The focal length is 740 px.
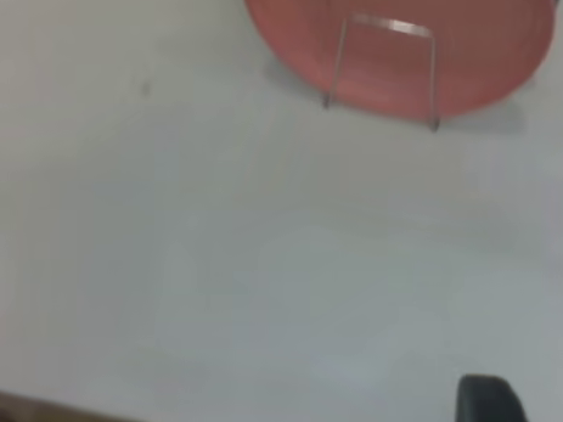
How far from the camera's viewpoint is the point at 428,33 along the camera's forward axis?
0.53 metres

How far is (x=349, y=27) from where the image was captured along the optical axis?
553 mm

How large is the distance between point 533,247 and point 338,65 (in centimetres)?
19.7

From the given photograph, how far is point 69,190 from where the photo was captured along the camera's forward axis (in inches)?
21.92

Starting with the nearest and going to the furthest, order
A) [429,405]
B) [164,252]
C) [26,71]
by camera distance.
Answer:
[429,405], [164,252], [26,71]

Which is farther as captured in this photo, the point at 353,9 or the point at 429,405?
the point at 353,9

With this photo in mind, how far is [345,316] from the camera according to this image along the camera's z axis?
1.644 feet

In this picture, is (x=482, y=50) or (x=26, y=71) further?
(x=26, y=71)

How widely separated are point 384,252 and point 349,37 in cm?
16.4

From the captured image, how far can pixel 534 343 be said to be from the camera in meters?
0.48

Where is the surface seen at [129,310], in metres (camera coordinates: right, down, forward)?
(-0.105, 0.069, 0.515)

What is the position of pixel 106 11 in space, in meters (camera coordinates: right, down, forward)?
(-0.142, -0.162, 0.620)

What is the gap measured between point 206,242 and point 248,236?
0.101ft

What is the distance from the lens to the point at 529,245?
513mm

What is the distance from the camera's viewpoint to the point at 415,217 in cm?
52.8

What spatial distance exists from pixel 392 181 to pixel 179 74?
18.9 cm

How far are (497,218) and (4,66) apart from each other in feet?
1.31

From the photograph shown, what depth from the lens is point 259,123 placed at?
56.8cm

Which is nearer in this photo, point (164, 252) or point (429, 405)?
point (429, 405)

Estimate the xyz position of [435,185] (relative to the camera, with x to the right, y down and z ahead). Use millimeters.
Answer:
(112, -19, 537)

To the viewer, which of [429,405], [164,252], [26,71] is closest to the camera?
[429,405]

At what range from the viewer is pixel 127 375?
49.6 centimetres

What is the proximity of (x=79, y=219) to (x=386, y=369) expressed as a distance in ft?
0.81
